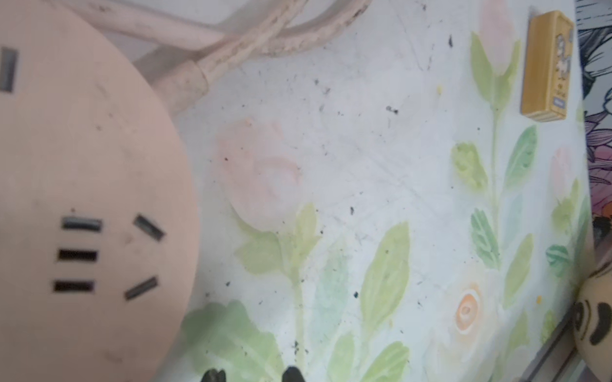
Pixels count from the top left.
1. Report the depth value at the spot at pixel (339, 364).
~153 mm
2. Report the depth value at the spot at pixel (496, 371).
~243 mm
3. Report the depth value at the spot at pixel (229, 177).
~116 mm
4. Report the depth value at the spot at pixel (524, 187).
~257 mm
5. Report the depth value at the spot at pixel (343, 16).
~135 mm
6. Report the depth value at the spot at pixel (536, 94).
~242 mm
